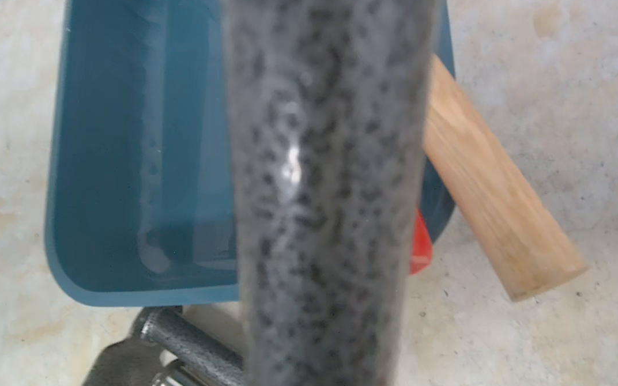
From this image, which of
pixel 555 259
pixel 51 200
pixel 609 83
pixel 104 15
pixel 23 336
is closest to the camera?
pixel 555 259

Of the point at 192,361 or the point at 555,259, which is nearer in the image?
the point at 555,259

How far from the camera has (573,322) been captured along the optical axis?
0.194 m

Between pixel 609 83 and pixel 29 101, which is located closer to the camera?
pixel 609 83

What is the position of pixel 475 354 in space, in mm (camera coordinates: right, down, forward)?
(91, 82, 207)

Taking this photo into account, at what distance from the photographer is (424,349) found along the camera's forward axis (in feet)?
0.708

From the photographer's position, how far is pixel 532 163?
21.7 cm

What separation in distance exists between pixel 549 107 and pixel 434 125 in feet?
0.386

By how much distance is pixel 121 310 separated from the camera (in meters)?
0.300

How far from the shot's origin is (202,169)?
0.960 feet

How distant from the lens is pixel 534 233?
122mm

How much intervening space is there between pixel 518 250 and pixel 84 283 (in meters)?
0.223

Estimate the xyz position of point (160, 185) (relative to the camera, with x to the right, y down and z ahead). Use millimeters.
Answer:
(-112, -4, 298)

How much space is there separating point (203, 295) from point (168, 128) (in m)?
0.163

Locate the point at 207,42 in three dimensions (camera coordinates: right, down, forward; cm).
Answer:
(-8.1, -11.3, 32.0)

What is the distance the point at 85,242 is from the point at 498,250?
23.7cm

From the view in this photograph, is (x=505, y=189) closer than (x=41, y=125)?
Yes

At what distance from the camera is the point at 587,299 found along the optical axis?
0.636ft

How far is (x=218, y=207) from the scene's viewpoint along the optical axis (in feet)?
0.923

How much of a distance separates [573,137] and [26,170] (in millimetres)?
446

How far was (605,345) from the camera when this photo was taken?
0.187 m

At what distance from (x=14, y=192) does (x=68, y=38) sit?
18.8 cm

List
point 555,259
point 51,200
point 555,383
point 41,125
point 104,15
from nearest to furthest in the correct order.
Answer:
point 555,259, point 555,383, point 51,200, point 104,15, point 41,125
